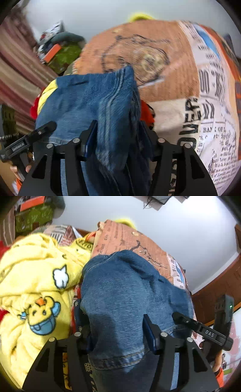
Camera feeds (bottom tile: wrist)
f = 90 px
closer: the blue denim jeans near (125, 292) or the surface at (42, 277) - The blue denim jeans near (125, 292)
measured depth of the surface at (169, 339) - 2.5 inches
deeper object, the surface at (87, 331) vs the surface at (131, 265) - The surface at (131, 265)
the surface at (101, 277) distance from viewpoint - 4.7 inches
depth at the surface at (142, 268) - 5.7 inches
